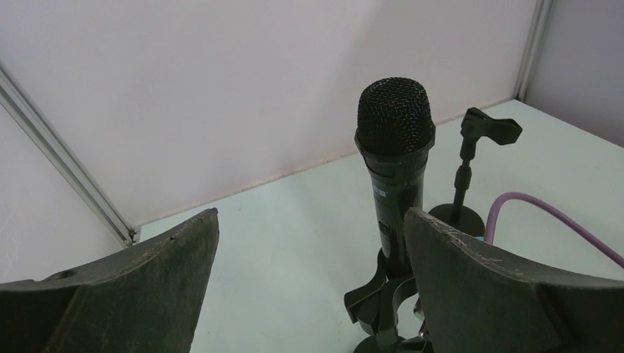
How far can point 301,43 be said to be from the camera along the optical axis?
0.674 m

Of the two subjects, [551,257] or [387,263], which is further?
[551,257]

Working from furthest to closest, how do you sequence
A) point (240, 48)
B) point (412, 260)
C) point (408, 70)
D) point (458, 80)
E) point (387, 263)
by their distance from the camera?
point (458, 80), point (408, 70), point (240, 48), point (387, 263), point (412, 260)

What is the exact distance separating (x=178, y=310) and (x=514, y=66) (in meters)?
1.089

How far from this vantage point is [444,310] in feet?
0.340

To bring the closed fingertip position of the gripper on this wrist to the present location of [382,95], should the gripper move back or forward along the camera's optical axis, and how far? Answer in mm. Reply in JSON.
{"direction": "forward", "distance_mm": 37}

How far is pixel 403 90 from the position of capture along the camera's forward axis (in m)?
0.187

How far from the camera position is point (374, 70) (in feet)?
2.520

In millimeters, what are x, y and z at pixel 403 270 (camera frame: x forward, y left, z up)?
(287, -81, -85)

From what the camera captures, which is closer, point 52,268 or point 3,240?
point 3,240

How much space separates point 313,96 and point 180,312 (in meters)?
0.688

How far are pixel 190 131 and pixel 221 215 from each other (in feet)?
0.682

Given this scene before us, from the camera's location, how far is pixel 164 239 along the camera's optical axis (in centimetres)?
10.2

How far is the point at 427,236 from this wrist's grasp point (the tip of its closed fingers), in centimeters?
5.3

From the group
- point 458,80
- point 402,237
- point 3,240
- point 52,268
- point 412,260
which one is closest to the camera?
point 412,260

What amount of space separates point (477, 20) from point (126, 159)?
2.942 ft

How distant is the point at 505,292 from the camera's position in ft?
0.233

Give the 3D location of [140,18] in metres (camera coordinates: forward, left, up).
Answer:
(0.555, 0.307, 0.282)

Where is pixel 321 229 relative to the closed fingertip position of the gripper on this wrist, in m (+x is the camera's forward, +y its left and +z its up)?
(0.520, -0.018, -0.092)

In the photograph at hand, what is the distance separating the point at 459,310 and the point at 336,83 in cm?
71.0

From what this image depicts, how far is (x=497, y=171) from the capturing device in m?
0.719

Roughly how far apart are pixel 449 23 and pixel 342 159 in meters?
0.424

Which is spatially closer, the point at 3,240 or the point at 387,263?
the point at 387,263

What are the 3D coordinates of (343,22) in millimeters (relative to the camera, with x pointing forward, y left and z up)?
(679, -62, 333)

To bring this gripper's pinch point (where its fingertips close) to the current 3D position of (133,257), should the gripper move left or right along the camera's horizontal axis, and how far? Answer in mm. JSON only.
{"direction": "left", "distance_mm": 49}

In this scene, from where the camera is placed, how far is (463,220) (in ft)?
1.982

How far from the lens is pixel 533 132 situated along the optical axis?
0.808 metres
